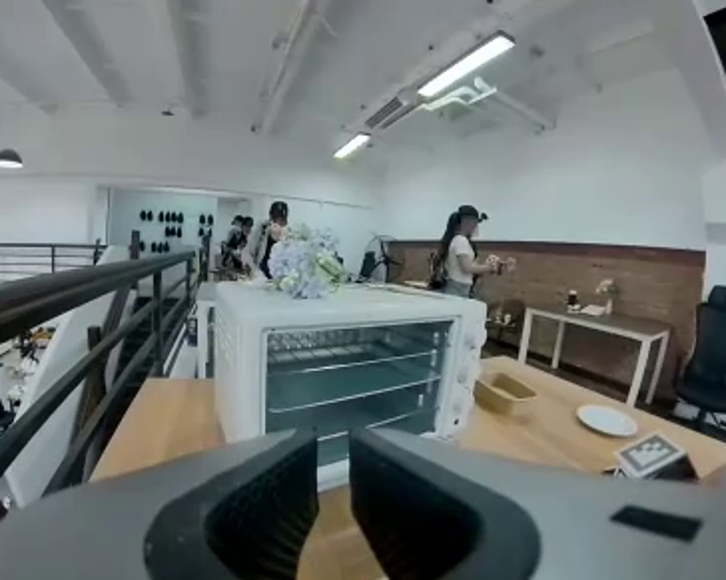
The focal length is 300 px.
What is the distance between the camera and point (262, 58)? Reply in plain English.
Answer: It's 3.22 meters away.
Depth estimate for point (605, 268), please. Reply in plain English.
Answer: It's roughly 2.83 meters from the lens.
Point (535, 260) or point (433, 206), farther from camera? Reply in plain English.
Answer: Point (433, 206), I'd say.
Which is farther away in this picture, point (228, 92) or point (184, 132)? Reply in plain English.
Answer: Point (184, 132) is farther.
What distance separates point (565, 210) from the camera? Reply in plain English.
Answer: Looks like 3.18 meters.
